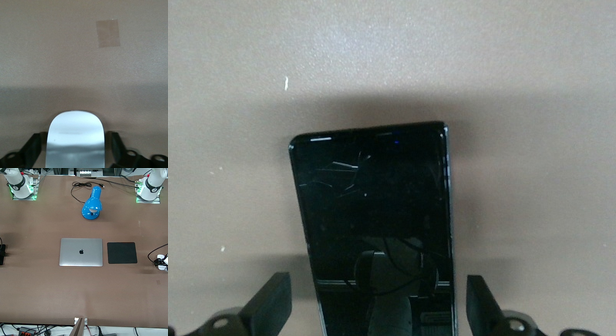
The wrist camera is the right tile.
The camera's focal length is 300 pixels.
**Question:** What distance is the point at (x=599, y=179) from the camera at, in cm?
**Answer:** 14.2 cm

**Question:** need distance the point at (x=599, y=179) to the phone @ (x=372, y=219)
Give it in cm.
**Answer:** 11.2 cm

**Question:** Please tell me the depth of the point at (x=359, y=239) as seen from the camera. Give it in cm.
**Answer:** 13.9 cm

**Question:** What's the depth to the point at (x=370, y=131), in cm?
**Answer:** 12.9 cm

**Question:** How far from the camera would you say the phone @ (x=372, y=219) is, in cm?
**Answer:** 13.6 cm

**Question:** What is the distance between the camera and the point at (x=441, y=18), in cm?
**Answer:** 12.7 cm

